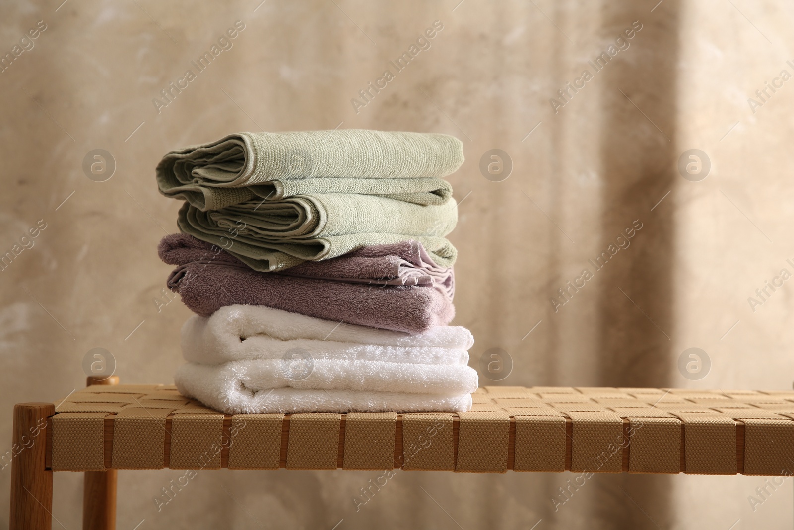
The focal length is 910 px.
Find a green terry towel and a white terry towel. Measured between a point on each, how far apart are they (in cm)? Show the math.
Green terry towel: pixel (311, 167), depth ≈ 88.0 cm
White terry towel: pixel (320, 365), depth ≈ 87.1 cm
Gap in the image plane ≈ 19.1 cm
Depth gap = 88.0 - 87.1 = 0.9 cm
Straight-line distance = √(gap in the image plane² + depth gap²) = √(19.1² + 0.9²) = 19.1 cm
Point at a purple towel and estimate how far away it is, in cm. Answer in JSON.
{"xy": [298, 294], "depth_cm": 90.0}
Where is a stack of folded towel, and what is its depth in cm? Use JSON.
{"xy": [318, 272], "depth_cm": 90.0}
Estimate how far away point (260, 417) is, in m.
0.851
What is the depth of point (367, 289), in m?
0.885
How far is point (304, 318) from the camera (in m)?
0.897
